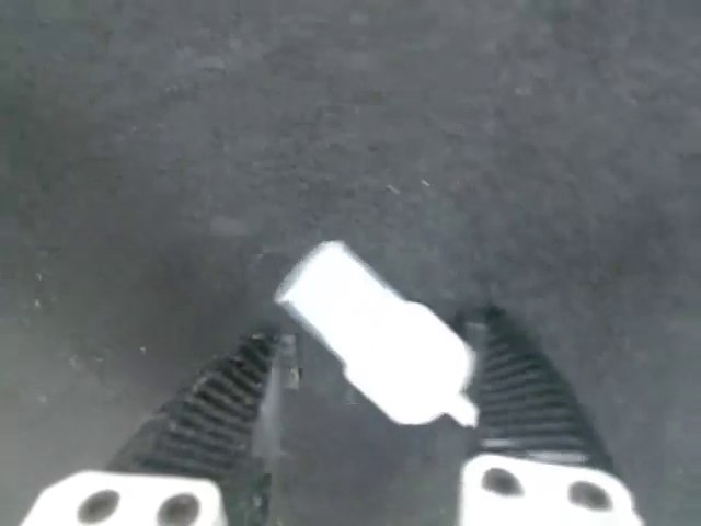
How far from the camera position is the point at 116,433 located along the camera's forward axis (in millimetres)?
145

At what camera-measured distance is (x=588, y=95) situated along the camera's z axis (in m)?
0.096

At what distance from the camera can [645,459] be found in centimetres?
14.8

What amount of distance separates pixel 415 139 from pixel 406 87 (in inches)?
0.42

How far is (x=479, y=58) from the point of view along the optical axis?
0.094 metres

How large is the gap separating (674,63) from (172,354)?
0.423 feet

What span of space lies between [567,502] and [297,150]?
78 mm

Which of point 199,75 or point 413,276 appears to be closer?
point 199,75

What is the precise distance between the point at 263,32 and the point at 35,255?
0.246ft

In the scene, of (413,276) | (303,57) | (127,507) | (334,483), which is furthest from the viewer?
(334,483)

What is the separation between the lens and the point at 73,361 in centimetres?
13.2

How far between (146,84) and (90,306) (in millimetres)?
58

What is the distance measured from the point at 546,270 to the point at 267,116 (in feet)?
0.235

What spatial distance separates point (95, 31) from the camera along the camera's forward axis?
9.4cm

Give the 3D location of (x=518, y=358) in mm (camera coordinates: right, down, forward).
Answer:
(37, 21, 105)

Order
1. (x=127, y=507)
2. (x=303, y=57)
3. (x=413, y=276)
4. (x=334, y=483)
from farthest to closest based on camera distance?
1. (x=334, y=483)
2. (x=413, y=276)
3. (x=303, y=57)
4. (x=127, y=507)

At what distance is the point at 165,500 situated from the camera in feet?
0.241

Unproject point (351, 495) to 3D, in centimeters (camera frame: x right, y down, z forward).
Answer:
(0.2, 7.6, 15.9)

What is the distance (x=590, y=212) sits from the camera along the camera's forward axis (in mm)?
108

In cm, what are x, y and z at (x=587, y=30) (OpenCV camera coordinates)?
(4.4, -4.1, 9.0)

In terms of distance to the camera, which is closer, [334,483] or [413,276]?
[413,276]

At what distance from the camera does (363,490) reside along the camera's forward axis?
0.157 m

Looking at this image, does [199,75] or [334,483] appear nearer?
[199,75]
